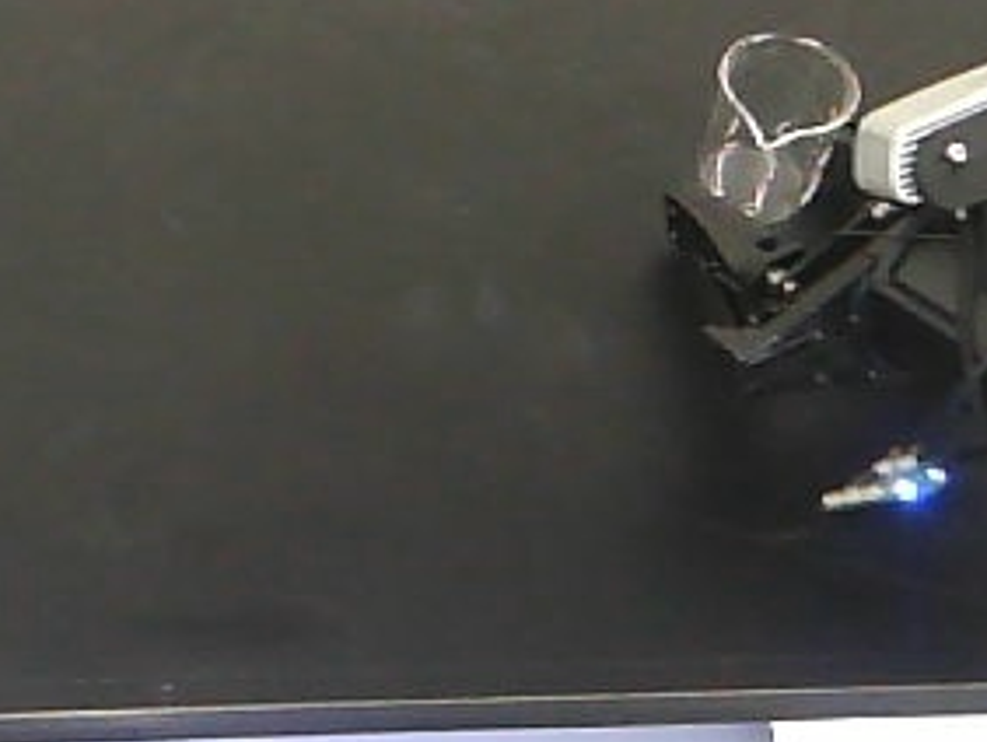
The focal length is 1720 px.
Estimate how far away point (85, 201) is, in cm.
64.8
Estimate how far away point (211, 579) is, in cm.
55.1
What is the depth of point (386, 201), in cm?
65.1
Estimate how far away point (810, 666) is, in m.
0.537
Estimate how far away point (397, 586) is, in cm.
55.0
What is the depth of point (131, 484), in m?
0.573
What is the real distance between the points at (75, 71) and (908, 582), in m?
0.358
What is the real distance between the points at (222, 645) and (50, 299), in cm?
14.5
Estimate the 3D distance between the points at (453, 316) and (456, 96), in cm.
10.5
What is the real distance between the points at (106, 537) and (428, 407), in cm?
11.8
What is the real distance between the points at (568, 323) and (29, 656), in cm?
21.8
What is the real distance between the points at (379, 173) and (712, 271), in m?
0.132
